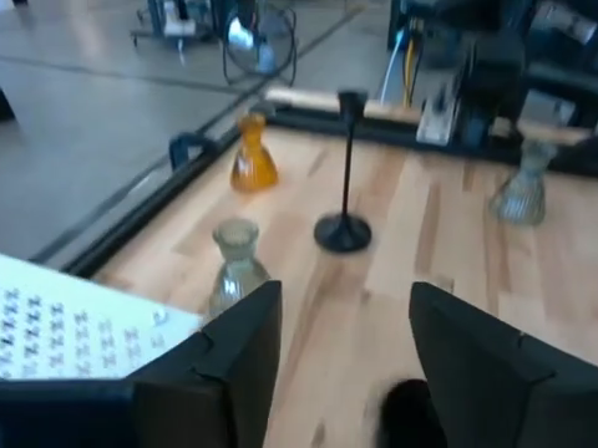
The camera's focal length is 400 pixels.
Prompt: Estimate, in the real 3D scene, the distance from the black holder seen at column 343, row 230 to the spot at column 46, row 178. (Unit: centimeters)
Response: 222.5

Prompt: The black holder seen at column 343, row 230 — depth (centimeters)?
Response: 46.4

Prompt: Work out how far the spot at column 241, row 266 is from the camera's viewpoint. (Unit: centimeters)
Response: 35.9

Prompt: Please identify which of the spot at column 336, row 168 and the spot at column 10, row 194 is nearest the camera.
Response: spot at column 336, row 168

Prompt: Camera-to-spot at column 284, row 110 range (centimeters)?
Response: 74.0

